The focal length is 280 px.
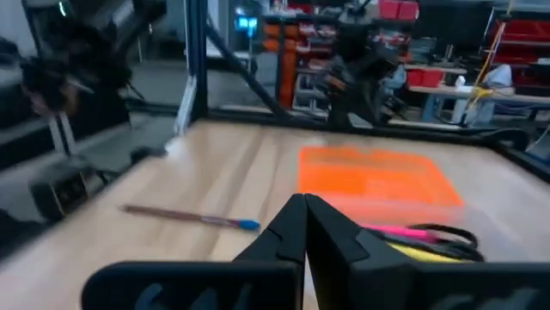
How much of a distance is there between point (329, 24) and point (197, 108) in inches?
71.10

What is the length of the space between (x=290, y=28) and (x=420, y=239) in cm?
238.7

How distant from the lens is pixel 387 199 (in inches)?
15.89

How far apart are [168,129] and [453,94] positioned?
2.212 meters

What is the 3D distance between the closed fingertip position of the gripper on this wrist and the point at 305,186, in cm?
31.4

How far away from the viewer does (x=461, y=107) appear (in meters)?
3.328

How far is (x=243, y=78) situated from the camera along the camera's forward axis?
2.219ft

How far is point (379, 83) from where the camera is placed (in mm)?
497

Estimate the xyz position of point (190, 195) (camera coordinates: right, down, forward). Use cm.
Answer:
(-12.2, 5.6, 39.4)

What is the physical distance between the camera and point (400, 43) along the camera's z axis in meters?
2.063

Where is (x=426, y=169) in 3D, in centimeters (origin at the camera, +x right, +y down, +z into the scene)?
(24.5, 2.1, 45.1)

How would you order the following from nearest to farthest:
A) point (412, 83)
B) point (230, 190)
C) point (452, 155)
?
point (230, 190), point (452, 155), point (412, 83)

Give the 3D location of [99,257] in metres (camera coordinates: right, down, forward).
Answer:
(-0.180, 0.102, 0.280)

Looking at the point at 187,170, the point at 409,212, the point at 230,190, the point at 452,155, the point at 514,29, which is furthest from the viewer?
the point at 514,29

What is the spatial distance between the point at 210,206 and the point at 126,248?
0.363 ft

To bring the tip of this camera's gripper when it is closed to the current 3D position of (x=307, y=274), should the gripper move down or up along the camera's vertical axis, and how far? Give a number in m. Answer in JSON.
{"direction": "down", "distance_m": 0.093}

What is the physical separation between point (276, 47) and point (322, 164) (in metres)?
2.312

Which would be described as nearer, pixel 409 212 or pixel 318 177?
pixel 409 212

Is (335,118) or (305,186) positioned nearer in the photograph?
(305,186)

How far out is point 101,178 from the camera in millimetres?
421

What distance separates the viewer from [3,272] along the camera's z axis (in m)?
0.257

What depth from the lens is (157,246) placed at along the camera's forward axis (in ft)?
0.979

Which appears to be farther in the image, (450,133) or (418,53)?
(418,53)

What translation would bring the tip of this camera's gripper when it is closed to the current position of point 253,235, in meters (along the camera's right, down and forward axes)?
(-0.037, 0.074, 0.216)

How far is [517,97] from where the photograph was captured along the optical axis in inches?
82.83

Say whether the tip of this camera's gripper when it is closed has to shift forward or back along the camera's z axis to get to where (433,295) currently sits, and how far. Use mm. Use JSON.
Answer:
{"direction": "back", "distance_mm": 74}

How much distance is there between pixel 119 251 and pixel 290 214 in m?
0.276
